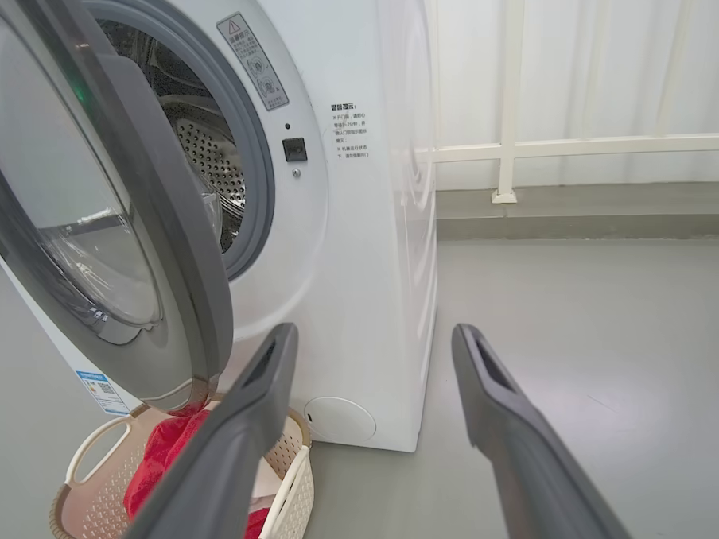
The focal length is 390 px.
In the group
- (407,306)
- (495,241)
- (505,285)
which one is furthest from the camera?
(495,241)

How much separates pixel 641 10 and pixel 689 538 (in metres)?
1.178

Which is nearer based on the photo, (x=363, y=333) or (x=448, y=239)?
(x=363, y=333)

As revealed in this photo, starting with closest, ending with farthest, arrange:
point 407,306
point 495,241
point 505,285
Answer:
point 407,306, point 505,285, point 495,241

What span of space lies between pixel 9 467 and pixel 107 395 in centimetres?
22.5

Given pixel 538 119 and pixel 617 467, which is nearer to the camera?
pixel 617 467

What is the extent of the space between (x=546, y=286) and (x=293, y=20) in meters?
0.872

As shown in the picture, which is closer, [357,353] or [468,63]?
[357,353]

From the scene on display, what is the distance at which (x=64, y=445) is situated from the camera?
2.328 feet

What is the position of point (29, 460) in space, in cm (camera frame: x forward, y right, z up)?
(68.9, -59.9, -34.8)

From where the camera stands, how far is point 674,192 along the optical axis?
3.966 ft

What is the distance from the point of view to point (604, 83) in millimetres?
1087

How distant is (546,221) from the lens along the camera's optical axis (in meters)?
1.187

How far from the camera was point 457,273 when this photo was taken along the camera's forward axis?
42.39 inches

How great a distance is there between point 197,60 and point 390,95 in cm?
18.0

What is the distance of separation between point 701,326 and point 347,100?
854mm

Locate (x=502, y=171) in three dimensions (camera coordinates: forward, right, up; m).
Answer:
(1.183, 0.429, 0.297)

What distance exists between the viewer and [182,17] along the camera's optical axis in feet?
1.128

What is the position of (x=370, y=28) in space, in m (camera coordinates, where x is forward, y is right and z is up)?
(0.303, 0.008, 0.188)

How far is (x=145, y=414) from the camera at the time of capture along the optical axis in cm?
56.8

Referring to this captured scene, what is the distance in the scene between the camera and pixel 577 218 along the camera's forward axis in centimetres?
118.3

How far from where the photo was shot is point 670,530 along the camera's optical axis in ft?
1.474

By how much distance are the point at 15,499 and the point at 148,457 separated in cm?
40.8
